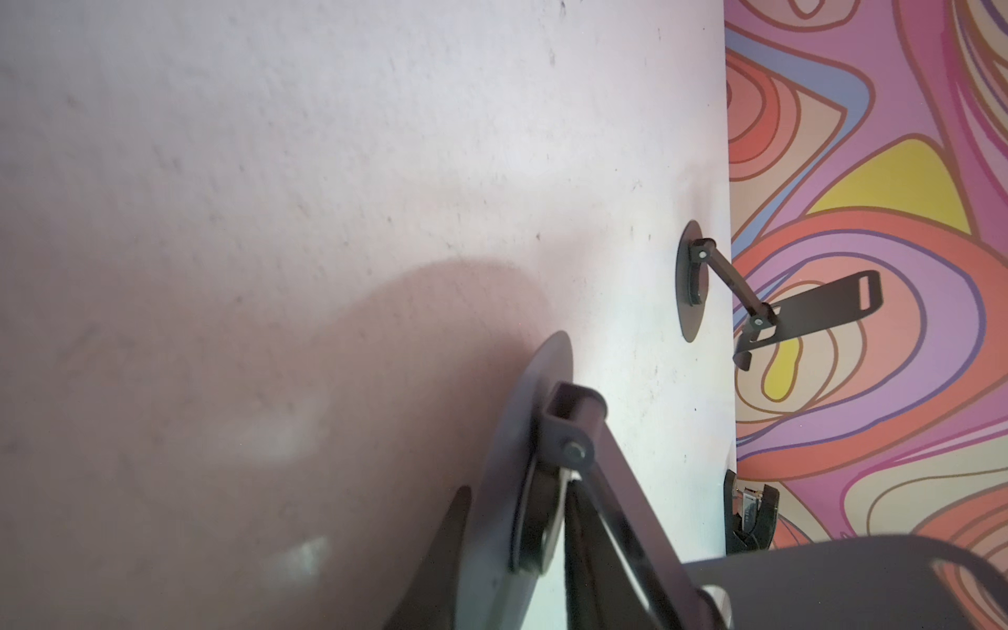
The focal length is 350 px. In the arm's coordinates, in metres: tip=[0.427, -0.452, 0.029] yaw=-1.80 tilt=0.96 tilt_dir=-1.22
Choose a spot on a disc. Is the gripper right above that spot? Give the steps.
Disc: at (495, 589)
Where the gripper would land: (506, 508)
Error right in the picture ~ -0.012 m
Error up in the picture ~ -0.010 m
Picture right, in the arm's axes = (cos(yaw), sin(yaw)) = (cos(-1.80), sin(-1.80)) = (-0.227, -0.974)
Picture up, in the arm's axes = (-sin(yaw), cos(yaw)) = (0.974, -0.227)
Move = error right * picture right + error up * picture up = -0.012 * (-0.227, -0.974) + (-0.010) * (0.974, -0.227) = (-0.007, 0.014) m
New position = tip + move = (0.427, -0.452) + (-0.007, 0.014) = (0.420, -0.438) m
Distance to move = sqrt((-0.007)**2 + 0.014**2) = 0.016 m
Lined up (within 0.02 m)? 0.016 < 0.02, so yes
